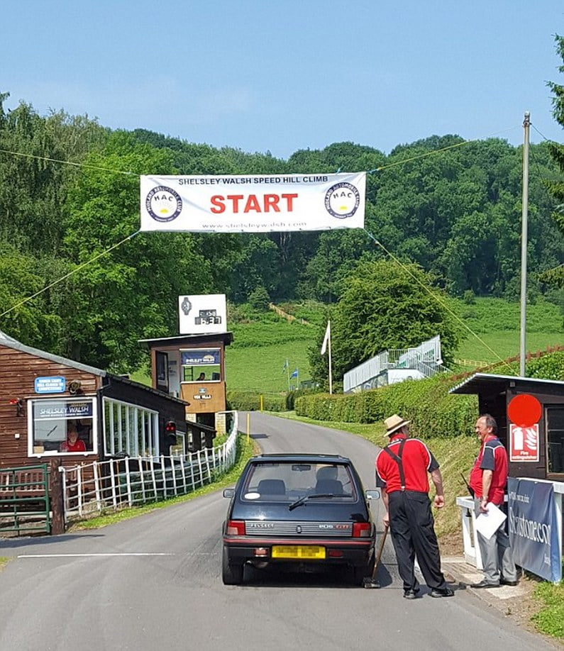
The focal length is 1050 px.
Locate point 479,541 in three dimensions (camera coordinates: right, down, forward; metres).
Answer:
(2.18, 2.39, 11.61)

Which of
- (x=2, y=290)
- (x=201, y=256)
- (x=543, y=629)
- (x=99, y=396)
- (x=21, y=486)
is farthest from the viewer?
(x=201, y=256)

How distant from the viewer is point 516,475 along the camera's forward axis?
680 inches

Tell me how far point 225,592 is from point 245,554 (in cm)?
46

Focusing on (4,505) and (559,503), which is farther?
(4,505)

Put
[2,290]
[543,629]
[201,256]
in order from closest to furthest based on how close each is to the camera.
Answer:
[543,629] → [2,290] → [201,256]

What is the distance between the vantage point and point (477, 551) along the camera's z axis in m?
12.7

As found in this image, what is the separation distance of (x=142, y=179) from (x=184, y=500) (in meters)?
11.6

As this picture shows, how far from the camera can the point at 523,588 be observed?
10.9 m

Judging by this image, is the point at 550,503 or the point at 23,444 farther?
the point at 23,444

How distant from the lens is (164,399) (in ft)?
116

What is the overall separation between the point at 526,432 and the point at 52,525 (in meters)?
9.01

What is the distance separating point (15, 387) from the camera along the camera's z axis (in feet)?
92.5

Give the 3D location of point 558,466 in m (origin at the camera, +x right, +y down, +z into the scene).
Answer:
(4.51, 2.31, 17.12)

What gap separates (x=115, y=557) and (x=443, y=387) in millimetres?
25358

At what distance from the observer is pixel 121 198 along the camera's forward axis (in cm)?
5250

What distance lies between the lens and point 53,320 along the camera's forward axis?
46.9 metres

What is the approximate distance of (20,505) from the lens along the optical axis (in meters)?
27.1

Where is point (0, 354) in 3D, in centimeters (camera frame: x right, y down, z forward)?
(-757, 79, 2825)

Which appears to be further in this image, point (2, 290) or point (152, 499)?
point (2, 290)

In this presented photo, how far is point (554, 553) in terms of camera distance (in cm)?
1042

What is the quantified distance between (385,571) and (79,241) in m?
41.5

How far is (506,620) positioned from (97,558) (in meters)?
6.74
